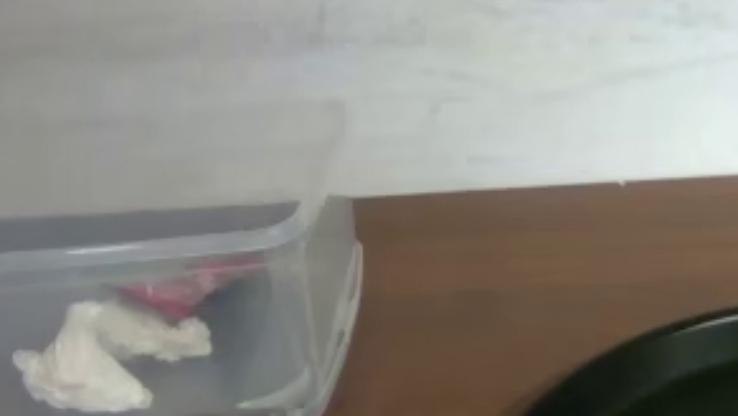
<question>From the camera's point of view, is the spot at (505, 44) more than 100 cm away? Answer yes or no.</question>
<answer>no</answer>
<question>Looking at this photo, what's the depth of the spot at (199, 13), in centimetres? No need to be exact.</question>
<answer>61 cm</answer>
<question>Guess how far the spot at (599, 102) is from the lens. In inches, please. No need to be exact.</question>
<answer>23 in</answer>
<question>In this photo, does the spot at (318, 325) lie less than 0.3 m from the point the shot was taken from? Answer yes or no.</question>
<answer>no</answer>
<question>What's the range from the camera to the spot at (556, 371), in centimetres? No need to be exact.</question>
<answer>40 cm</answer>
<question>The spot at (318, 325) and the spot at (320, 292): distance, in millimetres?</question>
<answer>17 mm</answer>
